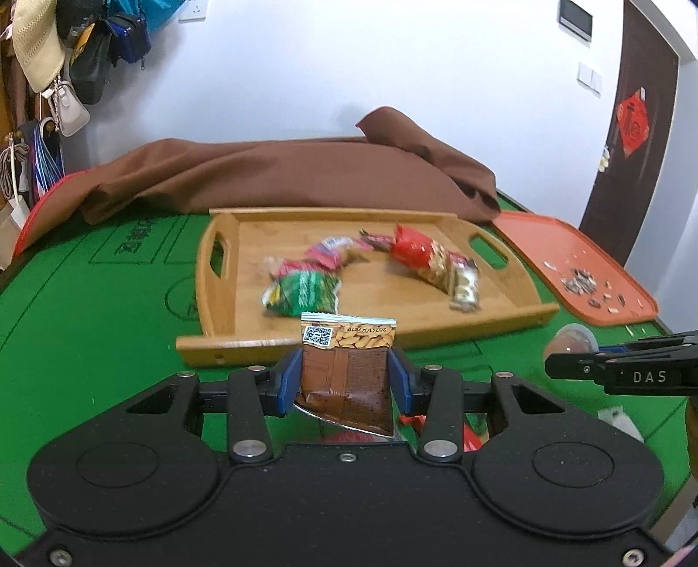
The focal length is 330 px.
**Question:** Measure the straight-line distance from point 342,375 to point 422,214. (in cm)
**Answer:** It comes to 39.0 cm.

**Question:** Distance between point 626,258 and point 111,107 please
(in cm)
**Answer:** roughly 292.4 cm

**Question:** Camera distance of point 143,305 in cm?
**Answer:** Its depth is about 27.2 cm.

